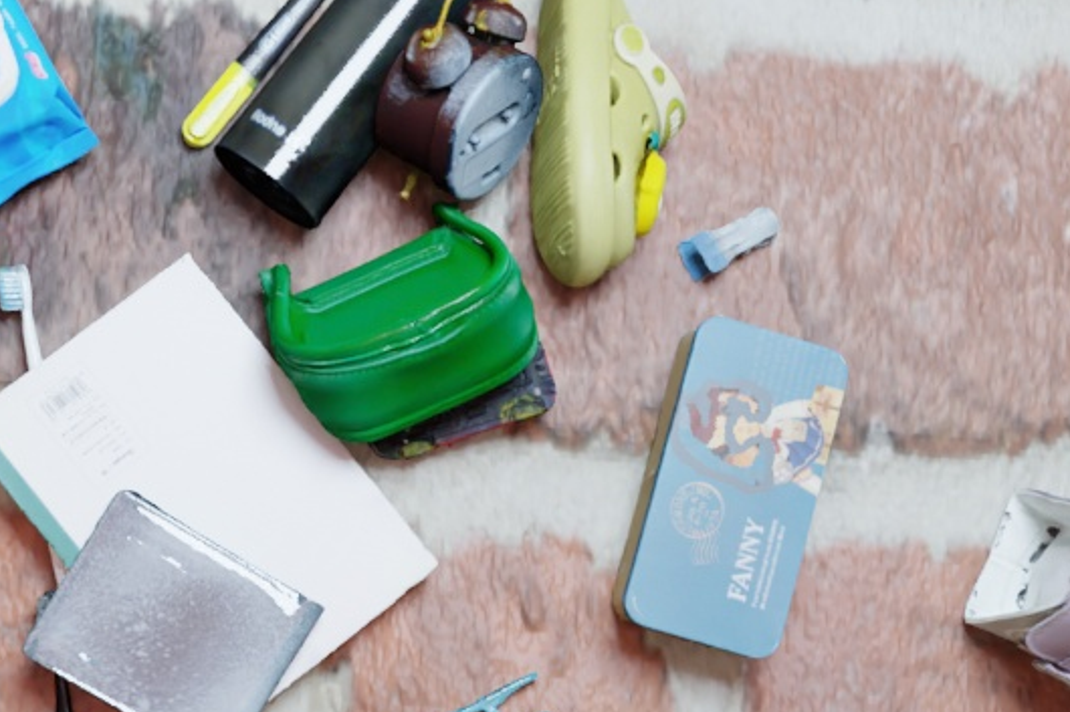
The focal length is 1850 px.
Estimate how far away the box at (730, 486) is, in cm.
97.6
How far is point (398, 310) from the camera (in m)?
0.916
